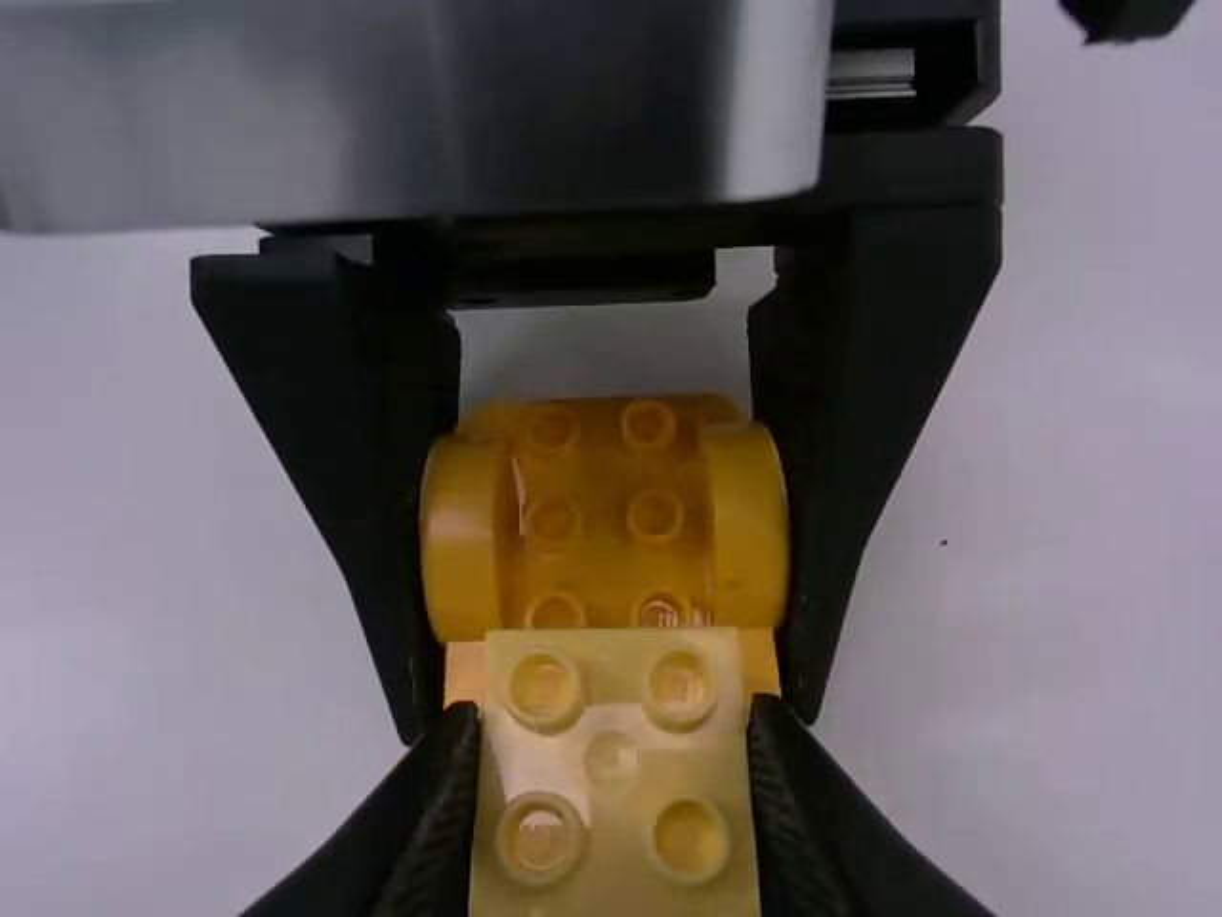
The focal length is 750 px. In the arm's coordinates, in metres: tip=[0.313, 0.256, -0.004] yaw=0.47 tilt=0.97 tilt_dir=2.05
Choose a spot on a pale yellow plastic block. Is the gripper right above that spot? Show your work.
Pale yellow plastic block: pixel (613, 812)
Going straight down, the gripper lands at: (618, 742)
Offset right in the picture ≈ -0.001 m
Offset up in the picture ≈ -0.008 m
Picture right, in the arm's axes = (cos(yaw), sin(yaw)) = (cos(0.47), sin(0.47)) = (0.892, 0.453)
Picture up, in the arm's axes = (-sin(yaw), cos(yaw)) = (-0.453, 0.892)
Move = offset right · picture right + offset up · picture up = -0.001 · (0.892, 0.453) + (-0.008) · (-0.453, 0.892) = (0.003, -0.008) m
Goal = tip + move = (0.313, 0.256) + (0.003, -0.008) = (0.316, 0.248) m
Length of the move = √(0.003² + (-0.008)²) = 0.009 m
Lined up (within 0.02 m)? 0.009 < 0.02, so yes
